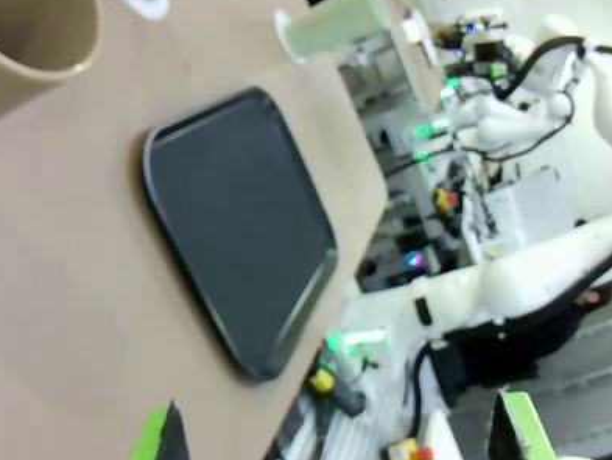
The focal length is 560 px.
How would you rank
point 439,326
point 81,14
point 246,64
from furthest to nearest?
point 439,326
point 246,64
point 81,14

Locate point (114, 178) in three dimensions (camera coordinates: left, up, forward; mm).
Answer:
(153, 41, 438)

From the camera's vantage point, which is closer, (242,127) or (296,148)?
(242,127)

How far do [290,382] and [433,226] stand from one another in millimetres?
1960

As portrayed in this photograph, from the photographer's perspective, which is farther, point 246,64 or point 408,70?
point 408,70

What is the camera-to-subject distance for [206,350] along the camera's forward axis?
47.9 centimetres

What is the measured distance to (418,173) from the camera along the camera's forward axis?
241.9 centimetres

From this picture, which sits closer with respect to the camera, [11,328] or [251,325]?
[11,328]

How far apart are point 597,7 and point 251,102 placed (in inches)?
179.18

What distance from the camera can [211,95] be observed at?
62.1 centimetres

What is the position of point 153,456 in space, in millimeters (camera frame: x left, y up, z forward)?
(31, -46, 107)

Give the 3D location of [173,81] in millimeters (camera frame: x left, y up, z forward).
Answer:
(135, 151, 558)

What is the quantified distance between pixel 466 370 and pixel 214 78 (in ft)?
8.313

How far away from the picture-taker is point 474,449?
3407 mm

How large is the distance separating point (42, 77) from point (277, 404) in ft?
1.442

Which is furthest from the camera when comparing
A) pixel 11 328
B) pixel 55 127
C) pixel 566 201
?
pixel 566 201

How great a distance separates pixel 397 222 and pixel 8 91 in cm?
273.4

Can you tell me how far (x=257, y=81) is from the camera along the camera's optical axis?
0.751 meters

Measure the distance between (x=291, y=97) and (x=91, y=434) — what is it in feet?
2.028

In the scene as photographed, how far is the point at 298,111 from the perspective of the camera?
853 mm

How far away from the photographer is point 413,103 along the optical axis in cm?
285.6

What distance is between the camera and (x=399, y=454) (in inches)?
43.94

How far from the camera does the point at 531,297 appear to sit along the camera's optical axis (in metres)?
0.915
